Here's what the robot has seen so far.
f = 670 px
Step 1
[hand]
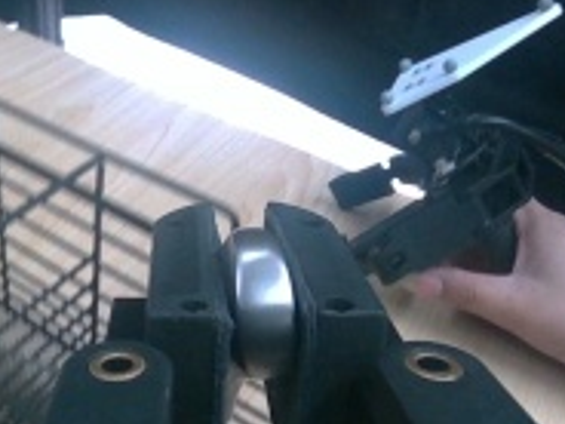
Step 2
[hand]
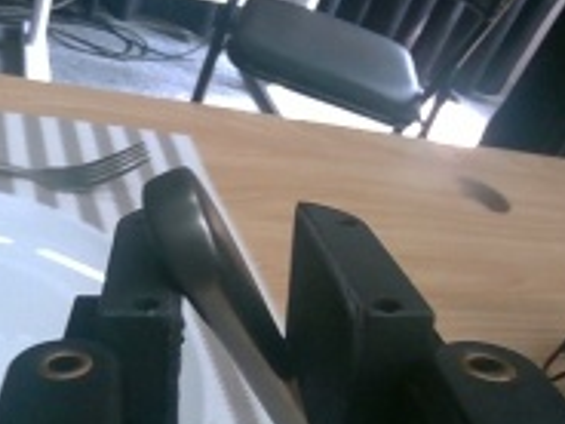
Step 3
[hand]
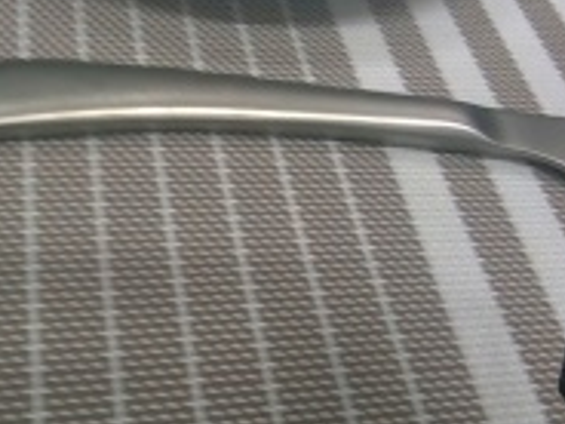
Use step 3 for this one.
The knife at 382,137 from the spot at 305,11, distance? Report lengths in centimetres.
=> I get 4.2 cm.
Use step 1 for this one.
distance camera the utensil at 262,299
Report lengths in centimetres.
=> It's 8.8 cm away.
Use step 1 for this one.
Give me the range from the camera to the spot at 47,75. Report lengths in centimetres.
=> Somewhere near 54.5 cm.
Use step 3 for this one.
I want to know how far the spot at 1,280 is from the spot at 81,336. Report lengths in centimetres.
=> Roughly 1.7 cm.
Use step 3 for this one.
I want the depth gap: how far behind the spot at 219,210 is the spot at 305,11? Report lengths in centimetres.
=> Estimated 4.2 cm.
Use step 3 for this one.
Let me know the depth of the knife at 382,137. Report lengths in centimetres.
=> It's roughly 15.2 cm from the lens.
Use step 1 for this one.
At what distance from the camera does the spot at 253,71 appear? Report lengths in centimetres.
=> Roughly 147.2 cm.
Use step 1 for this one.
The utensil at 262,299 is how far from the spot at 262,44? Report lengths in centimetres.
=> Straight line: 139.0 cm.
